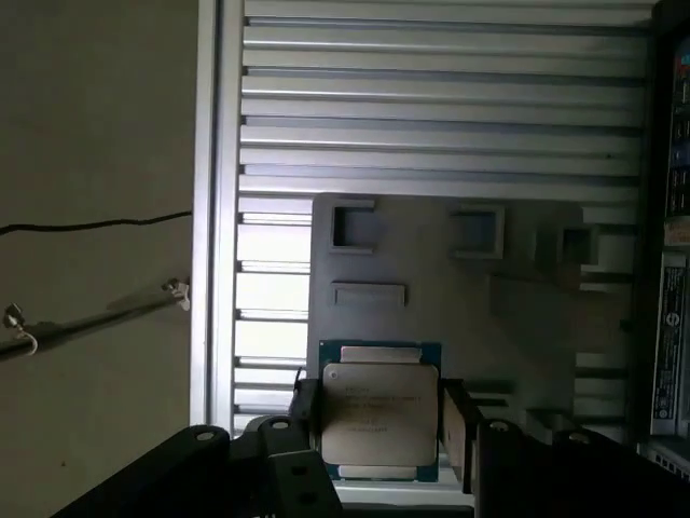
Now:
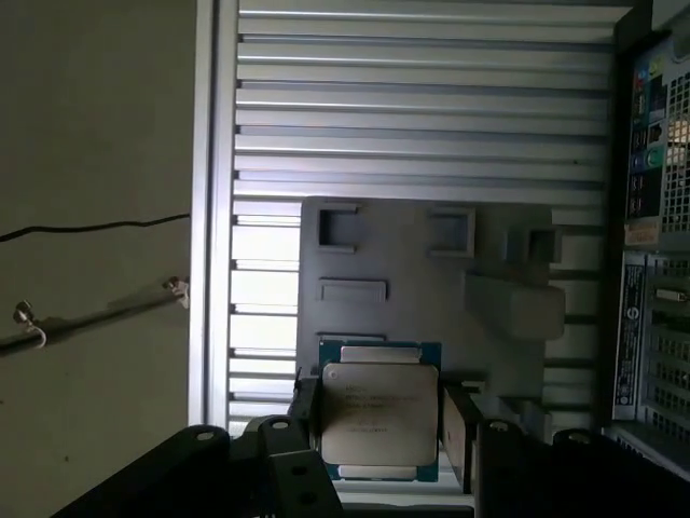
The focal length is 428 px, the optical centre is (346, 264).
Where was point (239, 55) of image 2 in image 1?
[245, 40]
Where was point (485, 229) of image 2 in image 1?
[512, 228]
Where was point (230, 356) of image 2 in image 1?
[235, 365]
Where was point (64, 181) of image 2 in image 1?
[60, 180]
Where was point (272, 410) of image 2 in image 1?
hidden
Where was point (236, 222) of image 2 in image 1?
[242, 221]
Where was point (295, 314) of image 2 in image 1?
[306, 320]
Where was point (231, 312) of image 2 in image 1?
[236, 318]
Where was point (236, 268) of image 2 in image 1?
[242, 270]
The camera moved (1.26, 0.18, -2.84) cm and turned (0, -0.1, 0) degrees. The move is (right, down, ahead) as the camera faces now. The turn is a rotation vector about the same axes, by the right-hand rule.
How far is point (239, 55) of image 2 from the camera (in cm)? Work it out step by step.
In image 1: (245, 40)
Lens distortion: small
Without the rotation = (245, 40) rotated by (0, 0.1, 0) degrees = (246, 40)
Parallax in y = 40 - 55 = -15 px
Pixels from centre = 40 - 264 = -224 px
Depth = (focal length × move down - pixels from centre × move ahead) / parallax = (428 × 0.18 - (-224) × (-2.84)) / (-15) = (77.04 - 636.16) / (-15) = -559.12 / (-15) = 37.3 cm
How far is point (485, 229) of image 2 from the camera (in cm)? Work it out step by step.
In image 1: (512, 228)
Lens distortion: small
Without the rotation = (512, 228) rotated by (0, 0.1, 0) degrees = (513, 228)
Parallax in x = 513 - 485 = 28 px
Pixels from centre = 513 - 346 = 167 px
Depth = (focal length × move right - pixels from centre × move ahead) / parallax = (428 × 1.26 - 167 × (-2.84)) / 28 = (539.28 - (-474.28)) / 28 = 1013.56 / 28 = 36.2 cm
